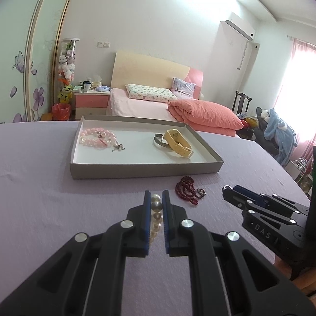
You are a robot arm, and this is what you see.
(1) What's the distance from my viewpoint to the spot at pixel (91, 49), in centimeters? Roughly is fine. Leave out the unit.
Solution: 149
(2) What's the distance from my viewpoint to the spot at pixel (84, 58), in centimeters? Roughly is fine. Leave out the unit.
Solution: 153
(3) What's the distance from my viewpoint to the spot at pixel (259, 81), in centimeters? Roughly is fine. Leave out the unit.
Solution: 218
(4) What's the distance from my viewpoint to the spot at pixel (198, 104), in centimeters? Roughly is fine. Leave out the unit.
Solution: 135
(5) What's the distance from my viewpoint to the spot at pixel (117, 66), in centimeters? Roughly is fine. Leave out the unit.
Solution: 173
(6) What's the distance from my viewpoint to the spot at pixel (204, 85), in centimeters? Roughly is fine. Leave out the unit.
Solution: 243
